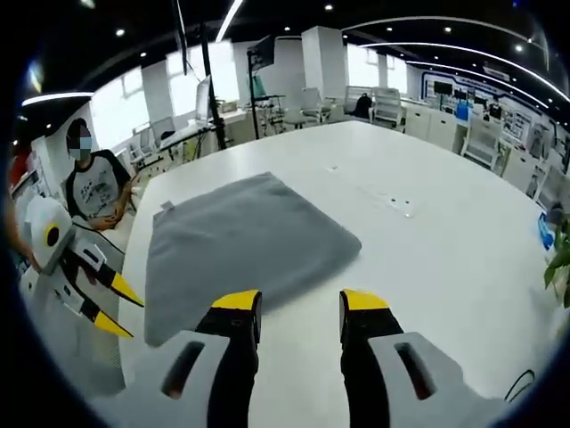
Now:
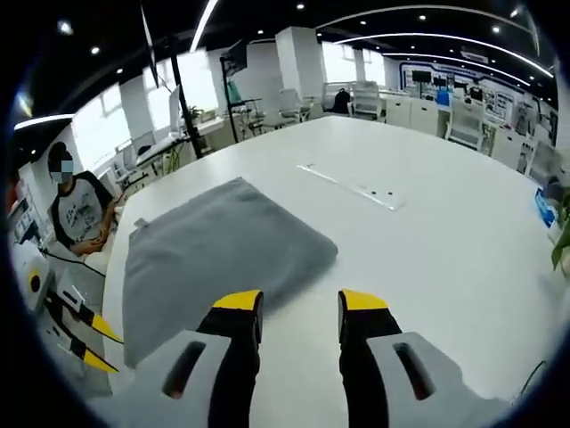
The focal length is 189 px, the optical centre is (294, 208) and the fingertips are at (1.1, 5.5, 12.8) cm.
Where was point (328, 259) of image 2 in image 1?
[351, 254]
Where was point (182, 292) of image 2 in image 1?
[210, 275]
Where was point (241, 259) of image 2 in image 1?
[272, 248]
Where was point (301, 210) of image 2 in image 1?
[328, 209]
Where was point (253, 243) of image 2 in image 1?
[284, 235]
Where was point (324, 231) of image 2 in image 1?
[349, 229]
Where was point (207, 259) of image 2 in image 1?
[237, 246]
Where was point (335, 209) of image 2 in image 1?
[358, 211]
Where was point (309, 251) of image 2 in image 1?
[337, 246]
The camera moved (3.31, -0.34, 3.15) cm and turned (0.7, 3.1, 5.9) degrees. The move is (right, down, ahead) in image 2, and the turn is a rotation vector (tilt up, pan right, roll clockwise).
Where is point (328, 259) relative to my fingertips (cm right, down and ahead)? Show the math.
Same point in image 1: (351, 254)
Lens distortion: too large to triangulate
Estimated depth: about 24.3 cm
Right of the camera: about 4.6 cm
Down from the camera: about 6.8 cm
From the fingertips = (right, down, depth) - fingertips = (4.6, 6.8, 24.3) - (1.1, 5.5, 12.8) = (3.5, 1.3, 11.5) cm
Is that point where the fingertips would close? no
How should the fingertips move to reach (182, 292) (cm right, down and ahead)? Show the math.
Same point in image 1: (210, 275)
Lens distortion: too large to triangulate
Estimated depth: about 22.2 cm
Right of the camera: about -16.6 cm
Down from the camera: about 12.5 cm
From the fingertips = (right, down, depth) - fingertips = (-16.6, 12.5, 22.2) - (1.1, 5.5, 12.8) = (-17.7, 7.0, 9.4) cm
Is that point where the fingertips would close? no
